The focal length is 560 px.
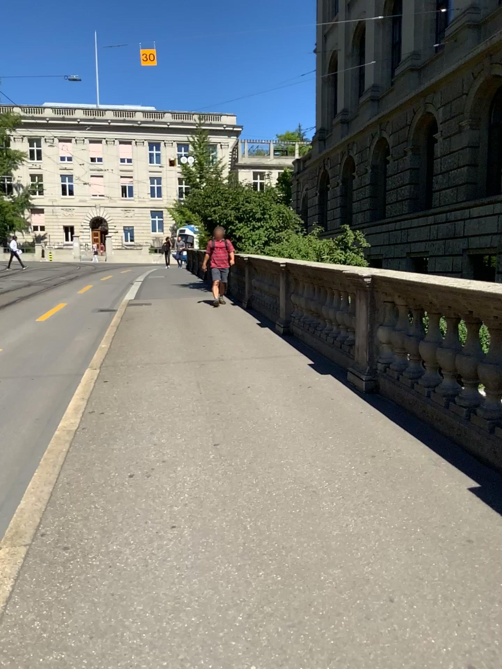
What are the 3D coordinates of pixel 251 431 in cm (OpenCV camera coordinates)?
(-1, 73, 412)

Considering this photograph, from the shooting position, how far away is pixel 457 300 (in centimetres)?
365

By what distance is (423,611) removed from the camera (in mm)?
2096

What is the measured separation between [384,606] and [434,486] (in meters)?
1.11

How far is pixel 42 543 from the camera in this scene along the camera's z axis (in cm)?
266

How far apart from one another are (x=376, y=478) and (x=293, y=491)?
0.51m

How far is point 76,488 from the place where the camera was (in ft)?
10.6

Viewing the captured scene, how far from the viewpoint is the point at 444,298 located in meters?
3.78

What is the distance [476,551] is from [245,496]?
1.21m

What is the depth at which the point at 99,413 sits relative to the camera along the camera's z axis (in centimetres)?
457

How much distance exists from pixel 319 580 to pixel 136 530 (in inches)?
37.7

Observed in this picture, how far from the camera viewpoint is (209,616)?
2.12 m

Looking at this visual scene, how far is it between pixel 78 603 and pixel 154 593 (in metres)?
0.30

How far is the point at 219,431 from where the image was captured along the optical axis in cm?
412

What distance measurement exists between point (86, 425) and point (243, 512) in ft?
6.04

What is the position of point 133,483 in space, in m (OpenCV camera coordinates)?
(-0.70, 0.89, 3.28)

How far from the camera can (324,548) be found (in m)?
2.55

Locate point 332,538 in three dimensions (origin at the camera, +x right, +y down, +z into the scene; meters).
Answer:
(0.38, 0.97, 2.63)
